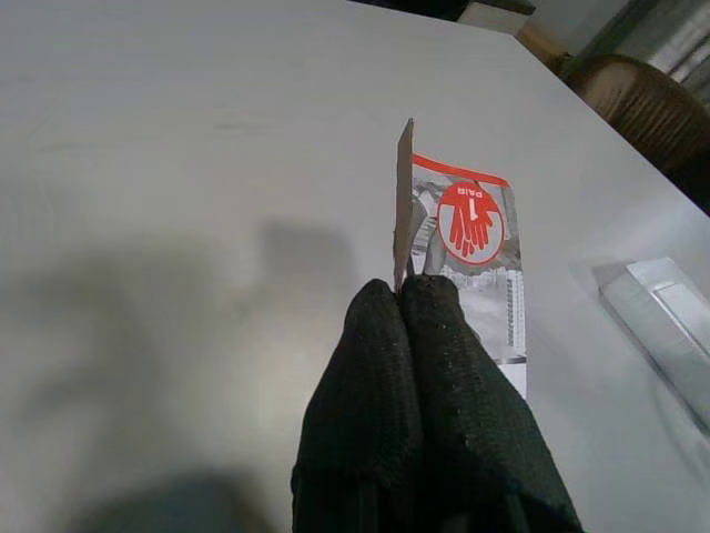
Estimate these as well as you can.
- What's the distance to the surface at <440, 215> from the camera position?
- Approx. 13.7 centimeters
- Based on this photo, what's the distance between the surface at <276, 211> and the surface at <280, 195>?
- Approx. 1.4 centimeters
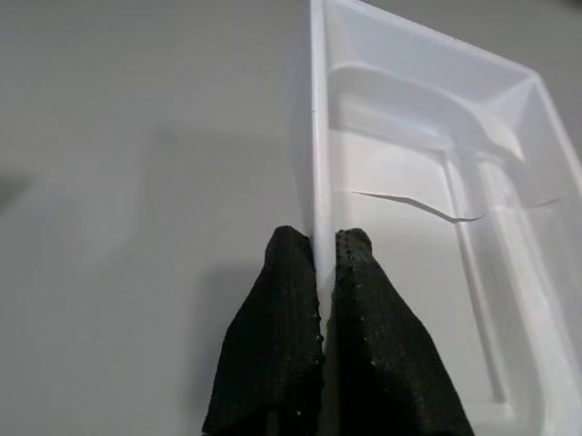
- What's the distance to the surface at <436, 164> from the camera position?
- Approx. 16.3 centimeters
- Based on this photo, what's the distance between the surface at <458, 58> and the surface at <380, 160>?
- Approx. 5.1 centimeters
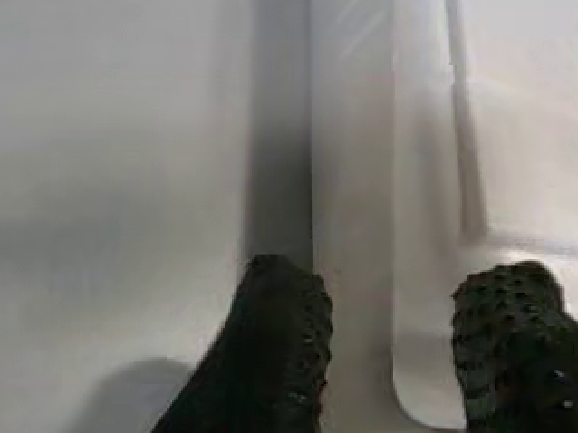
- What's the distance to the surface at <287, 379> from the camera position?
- Approx. 6.9 centimeters
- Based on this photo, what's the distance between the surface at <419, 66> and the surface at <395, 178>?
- Approx. 2.4 centimeters
